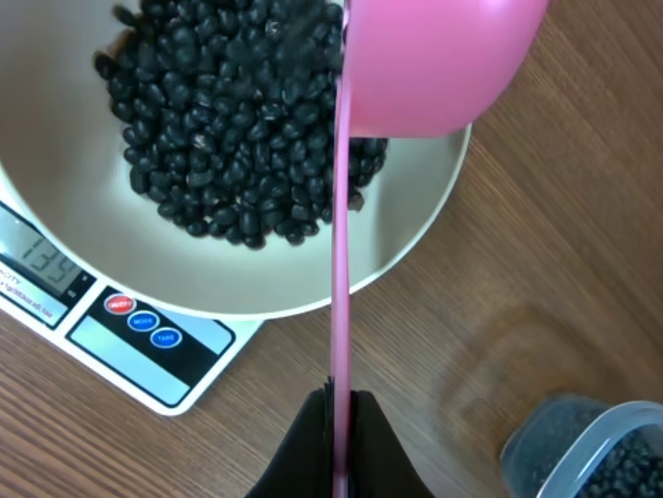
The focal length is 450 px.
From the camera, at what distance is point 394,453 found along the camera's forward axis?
6.6cm

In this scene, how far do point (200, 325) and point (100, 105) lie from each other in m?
0.114

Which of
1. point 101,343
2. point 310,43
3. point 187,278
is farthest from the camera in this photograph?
point 101,343

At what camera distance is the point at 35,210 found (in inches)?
5.61

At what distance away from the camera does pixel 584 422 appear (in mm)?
258

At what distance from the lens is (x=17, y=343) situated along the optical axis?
0.788 feet

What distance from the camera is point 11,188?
0.139m

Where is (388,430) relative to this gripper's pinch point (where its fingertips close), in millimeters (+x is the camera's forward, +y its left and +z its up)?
(-20, -8, 4)

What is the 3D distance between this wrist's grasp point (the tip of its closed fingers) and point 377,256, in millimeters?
89

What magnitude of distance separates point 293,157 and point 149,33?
0.078m

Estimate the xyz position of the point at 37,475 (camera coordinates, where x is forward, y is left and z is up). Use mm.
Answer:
(249, 162, -125)

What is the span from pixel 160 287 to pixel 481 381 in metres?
0.226

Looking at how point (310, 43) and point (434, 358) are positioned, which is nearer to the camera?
point (310, 43)

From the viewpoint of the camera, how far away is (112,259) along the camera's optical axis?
15.9 cm

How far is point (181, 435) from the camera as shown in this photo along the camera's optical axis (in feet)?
0.861

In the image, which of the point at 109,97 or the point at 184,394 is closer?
the point at 109,97

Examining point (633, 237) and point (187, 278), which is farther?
point (633, 237)

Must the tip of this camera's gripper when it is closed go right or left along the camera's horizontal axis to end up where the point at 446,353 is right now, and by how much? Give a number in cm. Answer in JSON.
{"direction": "right", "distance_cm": 7.4}

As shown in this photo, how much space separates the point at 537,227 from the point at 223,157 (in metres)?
0.211

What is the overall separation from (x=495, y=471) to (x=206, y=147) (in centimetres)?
28.5

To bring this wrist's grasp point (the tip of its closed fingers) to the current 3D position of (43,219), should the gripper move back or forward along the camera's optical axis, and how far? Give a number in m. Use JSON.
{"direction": "forward", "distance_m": 0.050}

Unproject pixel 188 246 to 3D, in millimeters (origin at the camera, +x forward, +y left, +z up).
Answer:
(201, 63, 1)

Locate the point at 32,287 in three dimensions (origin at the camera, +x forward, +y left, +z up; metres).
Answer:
(0.222, 0.147, -0.019)

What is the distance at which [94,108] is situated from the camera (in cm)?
18.9

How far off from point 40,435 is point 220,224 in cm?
16.2

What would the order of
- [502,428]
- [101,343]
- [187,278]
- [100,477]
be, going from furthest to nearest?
[502,428]
[100,477]
[101,343]
[187,278]

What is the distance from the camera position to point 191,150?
0.650 feet
